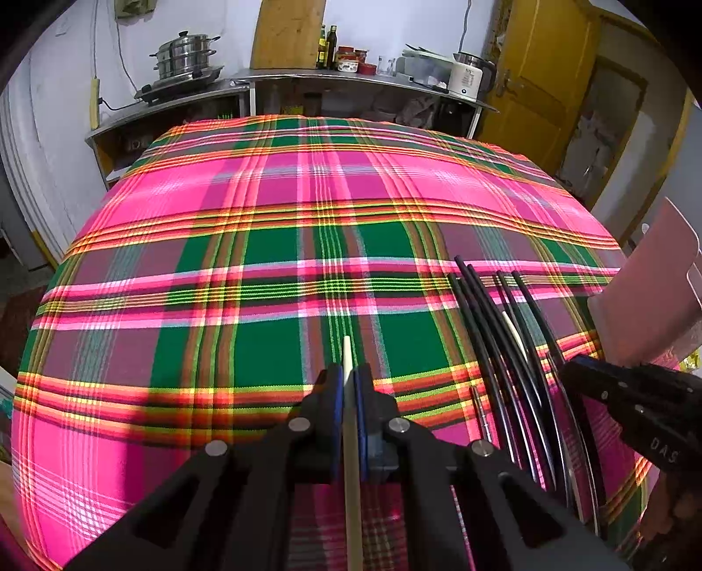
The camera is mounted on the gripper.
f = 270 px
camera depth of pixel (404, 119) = 1183mm.
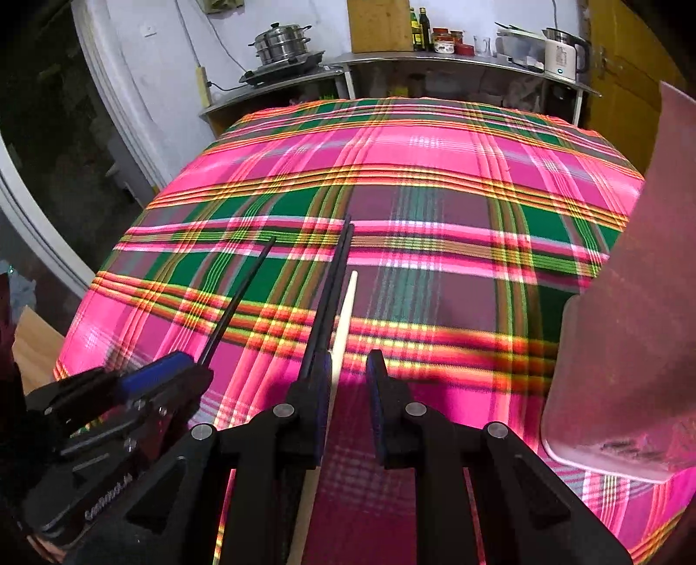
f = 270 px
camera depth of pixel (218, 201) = 253mm.
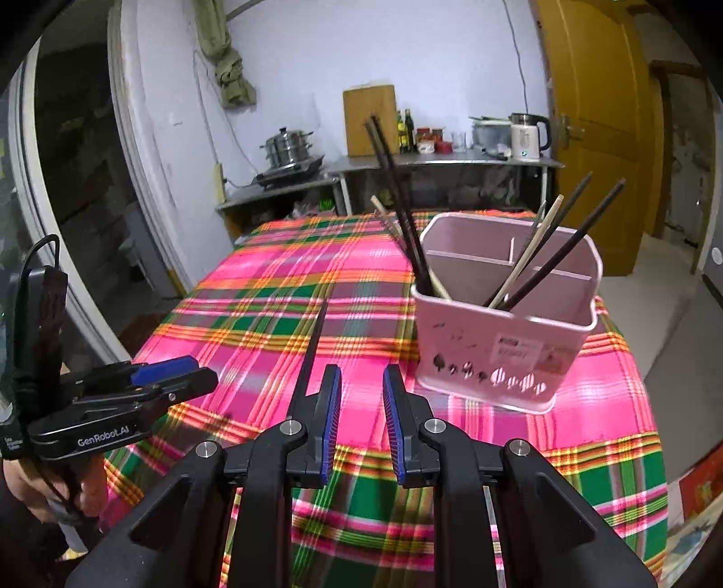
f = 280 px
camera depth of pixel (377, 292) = 393mm.
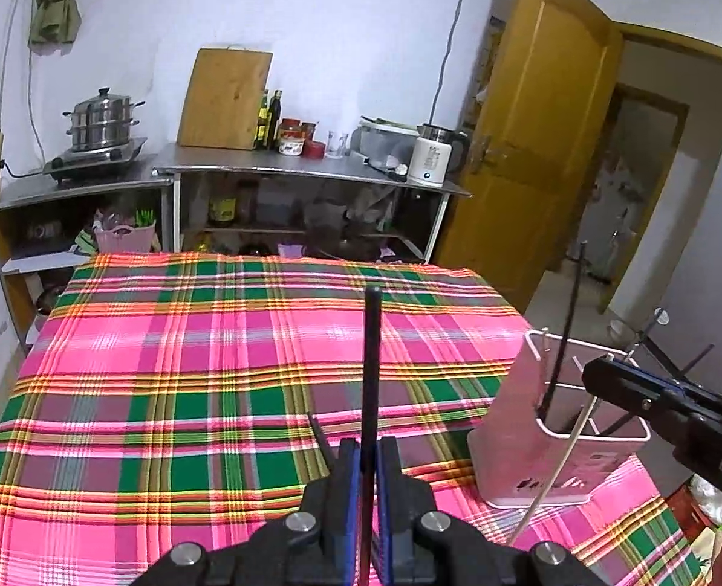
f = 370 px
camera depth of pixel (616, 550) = 245mm.
